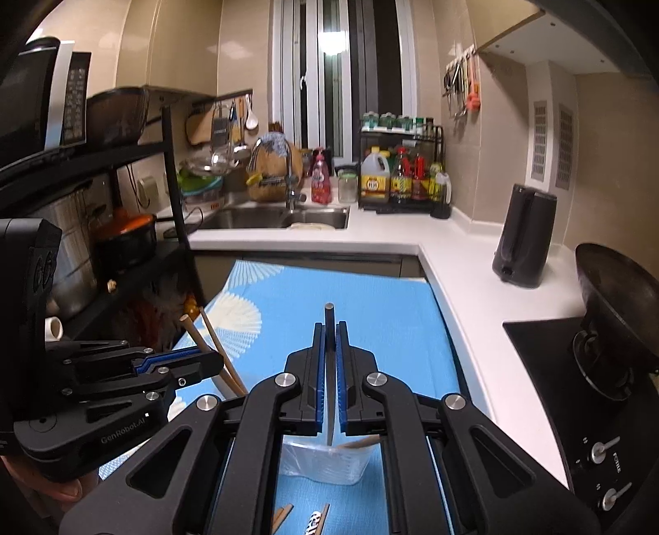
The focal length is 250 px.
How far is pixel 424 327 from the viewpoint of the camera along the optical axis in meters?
0.478

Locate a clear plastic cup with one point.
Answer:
(325, 463)

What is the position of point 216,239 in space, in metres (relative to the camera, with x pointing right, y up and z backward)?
(-0.394, 0.108, -0.824)

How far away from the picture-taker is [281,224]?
40.47 inches

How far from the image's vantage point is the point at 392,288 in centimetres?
59.3

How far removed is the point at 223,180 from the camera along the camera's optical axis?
1.229 m

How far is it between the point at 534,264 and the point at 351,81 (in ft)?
3.961

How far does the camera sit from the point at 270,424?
0.192ft

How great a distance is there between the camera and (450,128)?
88.9cm

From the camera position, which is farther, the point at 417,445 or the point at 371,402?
the point at 371,402

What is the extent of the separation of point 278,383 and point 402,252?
73.1cm

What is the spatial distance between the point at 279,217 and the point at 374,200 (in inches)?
16.92

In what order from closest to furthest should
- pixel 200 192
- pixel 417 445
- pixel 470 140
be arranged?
pixel 417 445, pixel 470 140, pixel 200 192

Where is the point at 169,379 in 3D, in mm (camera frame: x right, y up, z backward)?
(-88, -60, -109)

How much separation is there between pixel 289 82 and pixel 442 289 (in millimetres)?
1313

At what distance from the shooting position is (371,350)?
43.0cm

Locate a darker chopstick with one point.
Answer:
(328,325)

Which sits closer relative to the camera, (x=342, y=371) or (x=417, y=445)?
(x=417, y=445)

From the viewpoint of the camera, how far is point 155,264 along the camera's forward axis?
665 mm
